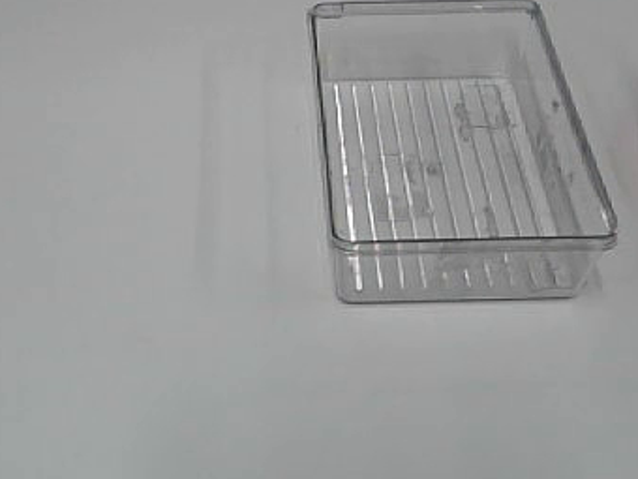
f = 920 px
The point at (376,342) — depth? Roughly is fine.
Approximately 0.44 metres

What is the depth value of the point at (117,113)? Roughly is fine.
Approximately 0.55 metres

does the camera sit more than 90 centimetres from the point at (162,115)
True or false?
False

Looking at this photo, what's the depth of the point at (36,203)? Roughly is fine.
Approximately 0.49 metres

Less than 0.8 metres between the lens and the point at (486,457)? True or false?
True

